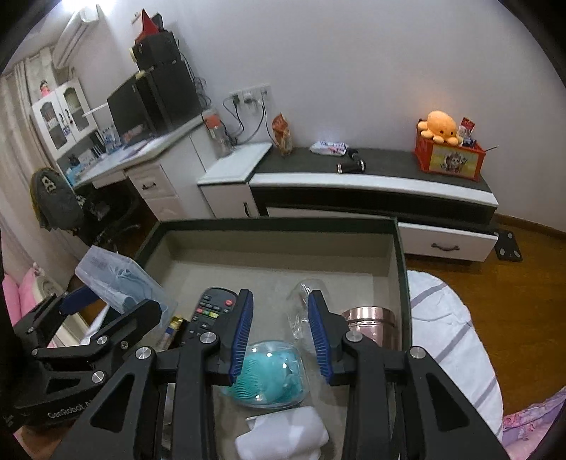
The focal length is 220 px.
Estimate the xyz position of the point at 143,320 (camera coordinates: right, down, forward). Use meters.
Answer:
(-0.081, 0.046, 0.105)

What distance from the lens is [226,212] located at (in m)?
1.167

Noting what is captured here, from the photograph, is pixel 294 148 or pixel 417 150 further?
pixel 294 148

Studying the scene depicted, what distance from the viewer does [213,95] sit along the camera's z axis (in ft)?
3.326

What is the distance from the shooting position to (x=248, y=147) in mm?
1186

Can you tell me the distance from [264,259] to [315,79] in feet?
3.289

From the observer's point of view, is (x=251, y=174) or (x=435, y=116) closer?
(x=435, y=116)

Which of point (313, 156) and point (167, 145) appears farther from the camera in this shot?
point (313, 156)

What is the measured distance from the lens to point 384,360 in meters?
0.067

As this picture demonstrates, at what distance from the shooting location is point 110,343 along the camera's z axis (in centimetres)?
7.7

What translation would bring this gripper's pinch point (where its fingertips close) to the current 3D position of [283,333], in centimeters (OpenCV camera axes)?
(0.3, 4.6, 5.6)

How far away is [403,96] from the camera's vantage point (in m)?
0.730

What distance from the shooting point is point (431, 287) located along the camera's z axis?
18.3cm

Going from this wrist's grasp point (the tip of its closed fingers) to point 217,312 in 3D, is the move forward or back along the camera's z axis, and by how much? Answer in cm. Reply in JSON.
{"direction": "forward", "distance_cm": 6.7}

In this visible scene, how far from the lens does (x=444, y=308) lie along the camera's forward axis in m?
0.159

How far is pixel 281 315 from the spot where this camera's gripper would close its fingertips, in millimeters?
77

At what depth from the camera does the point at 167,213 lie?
108.0 centimetres

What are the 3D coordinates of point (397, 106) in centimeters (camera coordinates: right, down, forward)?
(56.6, -65.0, 78.1)

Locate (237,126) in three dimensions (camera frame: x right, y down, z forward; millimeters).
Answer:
(-241, -675, 1133)

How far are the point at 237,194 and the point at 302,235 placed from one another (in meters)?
0.886

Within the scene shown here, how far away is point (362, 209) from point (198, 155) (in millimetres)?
864

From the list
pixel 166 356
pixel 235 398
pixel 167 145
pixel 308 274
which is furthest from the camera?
pixel 167 145

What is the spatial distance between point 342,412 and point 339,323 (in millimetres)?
107

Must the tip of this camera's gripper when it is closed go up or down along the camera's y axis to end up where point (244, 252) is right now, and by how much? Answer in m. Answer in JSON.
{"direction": "up", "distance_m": 0.025}

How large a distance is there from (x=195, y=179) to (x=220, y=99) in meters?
0.507

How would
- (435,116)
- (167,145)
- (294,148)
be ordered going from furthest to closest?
(294,148), (167,145), (435,116)

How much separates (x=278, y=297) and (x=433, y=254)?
97.9 cm
